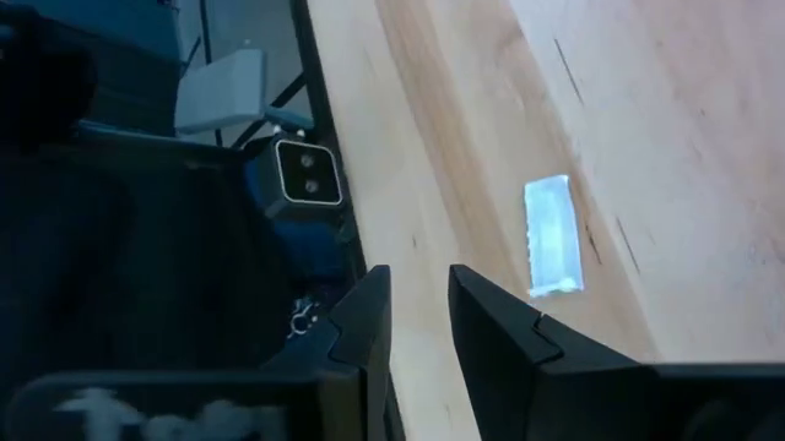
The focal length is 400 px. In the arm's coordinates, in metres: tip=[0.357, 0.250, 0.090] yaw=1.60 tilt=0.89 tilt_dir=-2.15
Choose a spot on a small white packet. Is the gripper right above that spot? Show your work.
Small white packet: at (552, 233)
Where the gripper would land: (568, 276)
Gap right in the picture ~ -0.006 m
Gap up in the picture ~ 0.019 m
Picture right, in the arm's axes = (cos(yaw), sin(yaw)) = (cos(1.60), sin(1.60)) = (-0.029, 1.000)
Picture up, in the arm's axes = (-sin(yaw), cos(yaw)) = (-1.000, -0.029)
Move = gap right * picture right + gap up * picture up = -0.006 * (-0.029, 1.000) + 0.019 * (-1.000, -0.029) = (-0.019, -0.007) m
New position = tip + move = (0.357, 0.250) + (-0.019, -0.007) = (0.338, 0.243) m
Distance to move = sqrt((-0.019)**2 + (-0.007)**2) = 0.02025 m
Lined up (within 0.02 m)? 0.02025 >= 0.02, so no
